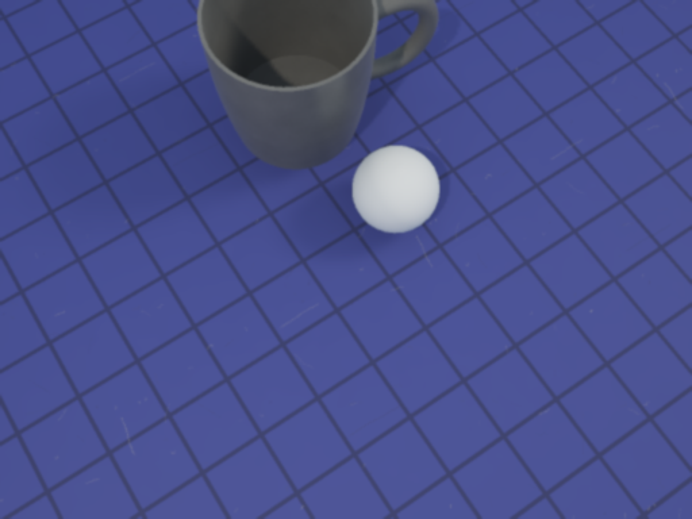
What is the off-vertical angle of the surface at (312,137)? about 5 degrees
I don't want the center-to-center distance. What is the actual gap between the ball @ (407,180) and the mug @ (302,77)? about 1.7 cm
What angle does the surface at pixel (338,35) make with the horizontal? about 84 degrees
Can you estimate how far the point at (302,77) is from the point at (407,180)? about 10.0 cm
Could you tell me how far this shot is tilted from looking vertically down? about 21 degrees
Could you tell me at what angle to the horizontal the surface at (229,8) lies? about 88 degrees
